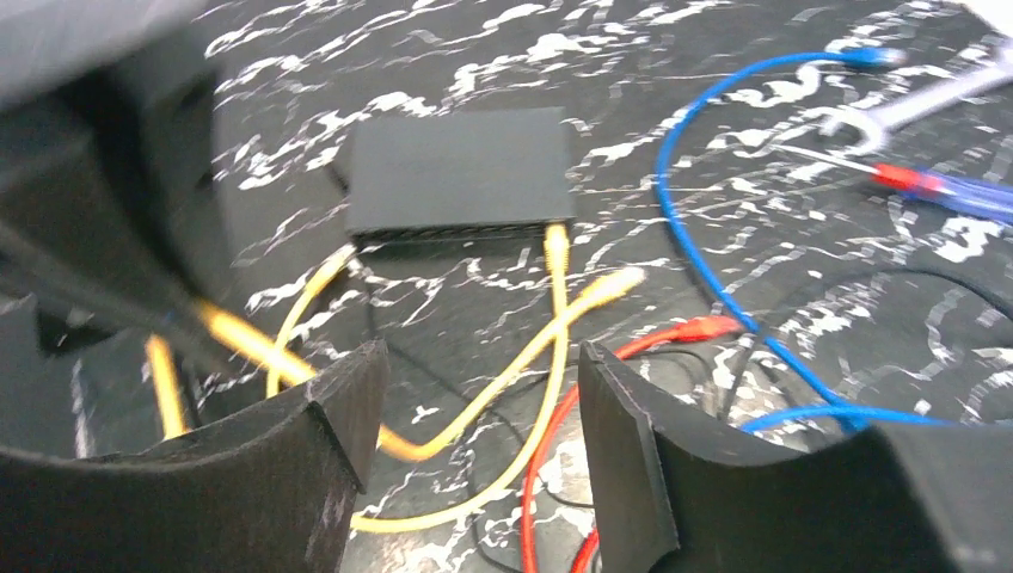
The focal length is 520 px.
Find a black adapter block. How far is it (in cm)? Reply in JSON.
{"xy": [459, 176], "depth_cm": 37.2}
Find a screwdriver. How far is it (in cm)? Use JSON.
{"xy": [972, 197], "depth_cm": 35.9}
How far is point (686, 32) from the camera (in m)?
0.45
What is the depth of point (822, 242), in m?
0.36
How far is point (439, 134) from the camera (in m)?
0.39
